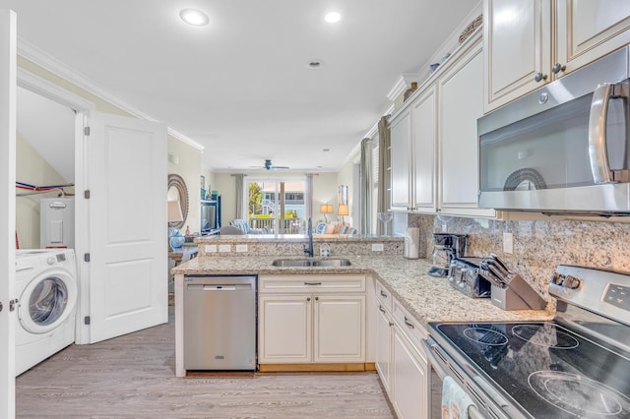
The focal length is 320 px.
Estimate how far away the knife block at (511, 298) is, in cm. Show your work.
Edge pixels: (491, 303), (530, 308)
Real span ≈ 17.9 cm
Span in the image = √((530 - 491)² + (308 - 303)²) = 39 px
Depth = focal length × real span / span in the image = 320 × 17.9 / 39 = 146.9 cm
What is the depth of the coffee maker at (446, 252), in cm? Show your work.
Edge pixels: (445, 232), (445, 277)
Real span ≈ 31.1 cm
Span in the image = 277 - 232 = 45 px
Depth = focal length × real span / span in the image = 320 × 31.1 / 45 = 221.2 cm
